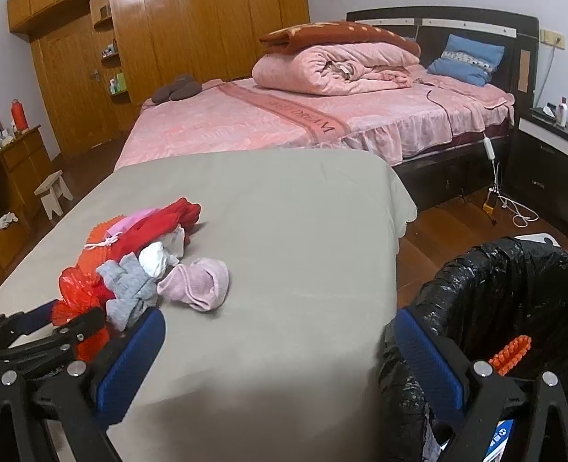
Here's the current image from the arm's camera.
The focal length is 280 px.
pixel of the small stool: column 53, row 192
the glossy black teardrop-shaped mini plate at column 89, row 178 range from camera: No glossy black teardrop-shaped mini plate in this image.
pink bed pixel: column 280, row 125
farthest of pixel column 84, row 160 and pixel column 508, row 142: Pixel column 84, row 160.
